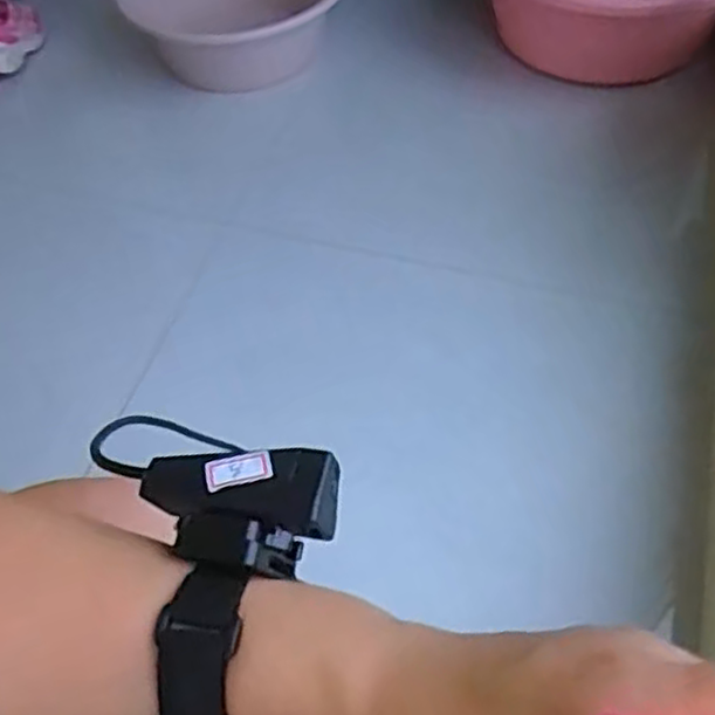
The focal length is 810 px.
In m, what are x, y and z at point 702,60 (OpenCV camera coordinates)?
(0.573, -0.497, 1.365)

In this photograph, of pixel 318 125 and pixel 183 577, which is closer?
pixel 183 577

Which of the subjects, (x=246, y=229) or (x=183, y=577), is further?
(x=246, y=229)

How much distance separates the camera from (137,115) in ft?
4.508

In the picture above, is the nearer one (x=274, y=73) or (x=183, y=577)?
(x=183, y=577)

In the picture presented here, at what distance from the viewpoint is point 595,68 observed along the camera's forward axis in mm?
1369

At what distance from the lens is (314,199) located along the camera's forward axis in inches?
53.10

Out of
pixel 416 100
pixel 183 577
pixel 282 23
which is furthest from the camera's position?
pixel 416 100

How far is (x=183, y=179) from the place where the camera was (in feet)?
4.536

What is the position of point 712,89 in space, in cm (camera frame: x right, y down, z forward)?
(59.0, -45.0, 137.2)

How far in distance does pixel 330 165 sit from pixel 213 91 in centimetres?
24.5

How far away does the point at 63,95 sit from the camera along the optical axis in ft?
4.499

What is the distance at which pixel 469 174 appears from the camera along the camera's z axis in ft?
4.421

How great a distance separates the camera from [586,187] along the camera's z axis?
1.398 metres

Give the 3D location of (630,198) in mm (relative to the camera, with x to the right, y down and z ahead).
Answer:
(470, -278, 1424)

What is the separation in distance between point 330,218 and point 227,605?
44.12 inches

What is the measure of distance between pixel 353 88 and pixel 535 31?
0.312 metres

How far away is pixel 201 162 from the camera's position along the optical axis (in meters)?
1.378

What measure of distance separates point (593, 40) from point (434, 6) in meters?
0.300

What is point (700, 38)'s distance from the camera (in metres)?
1.332

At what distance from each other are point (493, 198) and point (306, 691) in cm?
115.1

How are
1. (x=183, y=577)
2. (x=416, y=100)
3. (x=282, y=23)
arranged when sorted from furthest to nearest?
(x=416, y=100), (x=282, y=23), (x=183, y=577)

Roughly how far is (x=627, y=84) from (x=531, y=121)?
0.167 m
